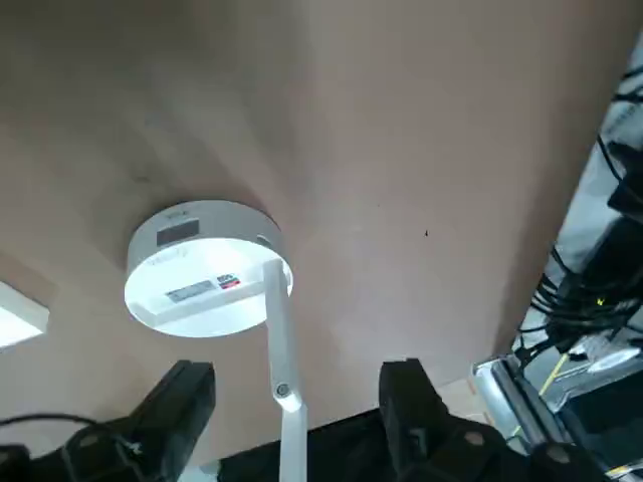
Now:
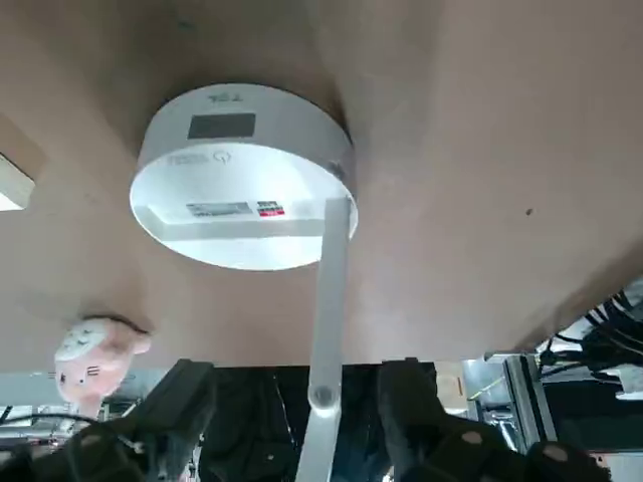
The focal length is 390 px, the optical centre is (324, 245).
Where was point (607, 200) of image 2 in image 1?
[478, 210]
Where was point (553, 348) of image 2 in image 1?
[526, 346]
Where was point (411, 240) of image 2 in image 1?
[351, 279]
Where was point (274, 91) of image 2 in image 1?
[209, 201]
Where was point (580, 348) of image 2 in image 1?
[546, 336]
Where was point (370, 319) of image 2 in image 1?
[352, 360]
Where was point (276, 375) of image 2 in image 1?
hidden
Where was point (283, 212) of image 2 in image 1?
[239, 281]
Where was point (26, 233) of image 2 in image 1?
[43, 356]
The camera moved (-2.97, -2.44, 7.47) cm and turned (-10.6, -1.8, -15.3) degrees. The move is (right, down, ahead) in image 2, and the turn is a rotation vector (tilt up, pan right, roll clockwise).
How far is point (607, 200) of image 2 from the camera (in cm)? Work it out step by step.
Match in image 1: (478, 210)
Lens distortion: small
Without the rotation = (478, 210) rotated by (10.6, 1.8, 15.3) degrees = (510, 181)
Shift in x = 510 - 607 = -97 px
Pixels from centre = 510 - 324 = 186 px
Depth = (focal length · move right - pixels from centre · move ahead) / shift = (390 · (-2.97) - 186 · 7.47) / (-97) = (-1158.3 - 1389.42) / (-97) = -2547.72 / (-97) = 26.3 cm
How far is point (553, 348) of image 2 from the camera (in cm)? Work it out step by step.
Match in image 1: (526, 346)
Lens distortion: small
Without the rotation = (526, 346) rotated by (10.6, 1.8, 15.3) degrees = (509, 323)
Shift in x = 509 - 553 = -44 px
Pixels from centre = 509 - 324 = 185 px
Depth = (focal length · move right - pixels from centre · move ahead) / shift = (390 · (-2.97) - 185 · 7.47) / (-44) = (-1158.3 - 1381.95) / (-44) = -2540.25 / (-44) = 57.7 cm
